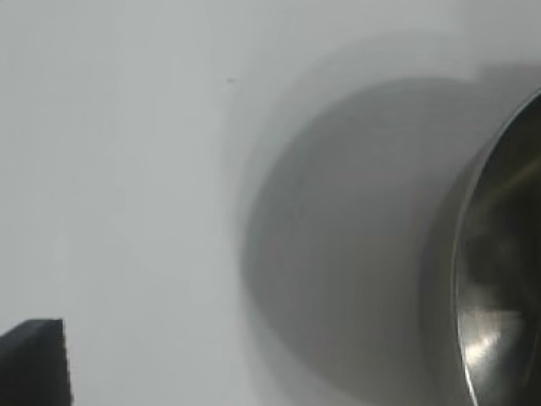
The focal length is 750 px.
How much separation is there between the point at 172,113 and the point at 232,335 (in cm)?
10.5

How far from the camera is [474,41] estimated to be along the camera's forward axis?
0.407m

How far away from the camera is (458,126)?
0.395 metres

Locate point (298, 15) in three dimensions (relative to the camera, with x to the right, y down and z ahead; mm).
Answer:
(14, -95, 380)

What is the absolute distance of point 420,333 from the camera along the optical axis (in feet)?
1.192

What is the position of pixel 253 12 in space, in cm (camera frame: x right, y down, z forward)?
(-0.8, -9.4, 37.2)

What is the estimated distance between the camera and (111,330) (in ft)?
1.079

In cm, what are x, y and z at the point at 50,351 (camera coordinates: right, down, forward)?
(-3.3, 2.2, 11.7)

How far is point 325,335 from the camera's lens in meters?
0.352

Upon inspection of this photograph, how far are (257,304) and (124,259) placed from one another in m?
0.063

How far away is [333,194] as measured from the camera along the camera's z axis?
1.208ft

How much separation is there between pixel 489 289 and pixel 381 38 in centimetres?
14.0

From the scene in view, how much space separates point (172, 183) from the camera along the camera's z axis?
347mm

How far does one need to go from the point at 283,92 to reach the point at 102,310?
0.133m

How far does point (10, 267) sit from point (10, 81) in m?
0.080

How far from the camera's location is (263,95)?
1.203 ft

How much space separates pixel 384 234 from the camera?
1.222 ft

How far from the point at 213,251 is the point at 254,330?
4.0 centimetres
